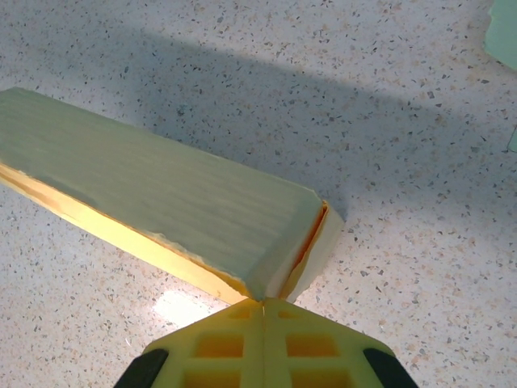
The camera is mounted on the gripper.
fingertip-to-paper box at 161,202 lateral offset	Left 0.035 meters.
the green sheet at 505,32 lateral side relative to the gripper	Right.
fingertip plane to the green sheet at 505,32	0.117 meters.
the paper box at 161,202 along-axis offset from the gripper tips	0.027 meters.
